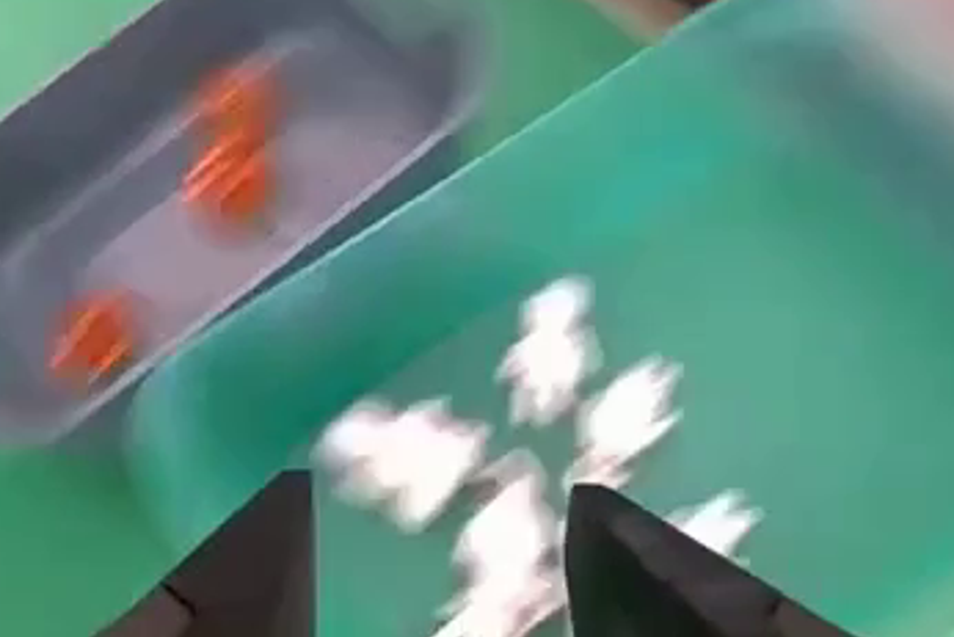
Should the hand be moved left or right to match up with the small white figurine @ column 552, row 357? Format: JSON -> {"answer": "right"}
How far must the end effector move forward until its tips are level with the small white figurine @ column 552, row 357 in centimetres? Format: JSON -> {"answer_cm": 12.7}
